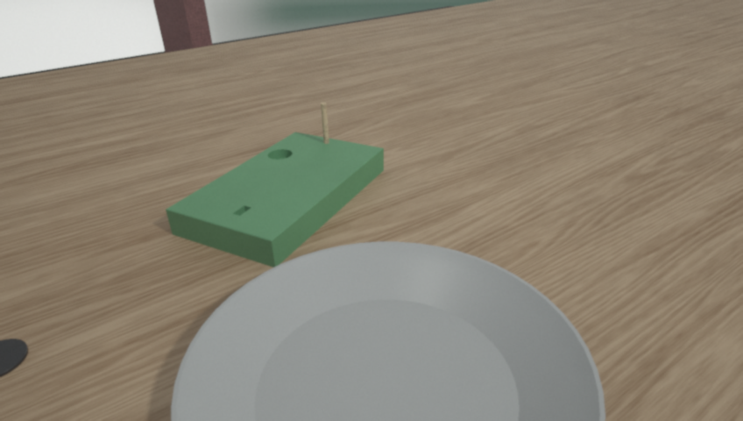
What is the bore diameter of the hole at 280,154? approximately 2 centimetres
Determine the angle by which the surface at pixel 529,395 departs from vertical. approximately 60 deg
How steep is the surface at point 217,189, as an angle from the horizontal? approximately 0 deg
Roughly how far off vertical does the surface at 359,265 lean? approximately 58 deg
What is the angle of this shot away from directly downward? approximately 59 deg
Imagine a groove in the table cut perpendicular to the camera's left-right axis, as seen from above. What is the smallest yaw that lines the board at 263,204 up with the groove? approximately 29 deg
